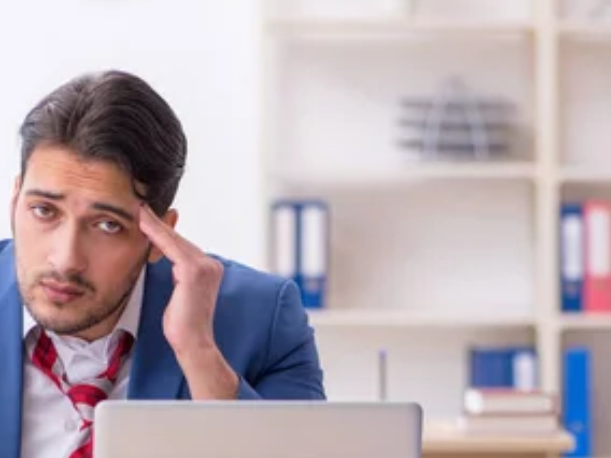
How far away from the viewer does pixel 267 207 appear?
5.61 metres

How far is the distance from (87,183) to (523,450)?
7.59ft

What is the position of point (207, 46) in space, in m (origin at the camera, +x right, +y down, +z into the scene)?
(-0.31, -0.58, 5.86)

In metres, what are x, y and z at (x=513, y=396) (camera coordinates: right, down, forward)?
(0.51, 0.41, 4.51)

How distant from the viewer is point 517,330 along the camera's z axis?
233 inches

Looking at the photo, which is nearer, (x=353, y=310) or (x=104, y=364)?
(x=104, y=364)

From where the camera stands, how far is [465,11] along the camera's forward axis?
19.3ft

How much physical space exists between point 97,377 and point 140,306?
0.12 meters

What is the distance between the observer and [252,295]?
260 centimetres

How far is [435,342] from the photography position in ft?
19.4

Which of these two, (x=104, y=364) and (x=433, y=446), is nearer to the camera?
(x=104, y=364)

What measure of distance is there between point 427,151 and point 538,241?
447 millimetres

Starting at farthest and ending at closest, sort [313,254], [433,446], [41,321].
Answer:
[313,254] > [433,446] > [41,321]

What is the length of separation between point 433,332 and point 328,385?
0.38m

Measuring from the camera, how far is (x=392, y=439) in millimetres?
1940

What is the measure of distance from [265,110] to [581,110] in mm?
1032

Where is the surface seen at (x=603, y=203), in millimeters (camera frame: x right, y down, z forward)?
(944, -81, 5845)

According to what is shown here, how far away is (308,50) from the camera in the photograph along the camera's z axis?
5.83 m

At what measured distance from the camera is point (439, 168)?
5615 mm

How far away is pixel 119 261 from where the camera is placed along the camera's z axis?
93.8 inches

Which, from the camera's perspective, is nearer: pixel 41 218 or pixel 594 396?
pixel 41 218

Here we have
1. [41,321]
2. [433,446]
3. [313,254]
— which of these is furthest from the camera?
[313,254]

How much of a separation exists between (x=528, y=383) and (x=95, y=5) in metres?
1.81
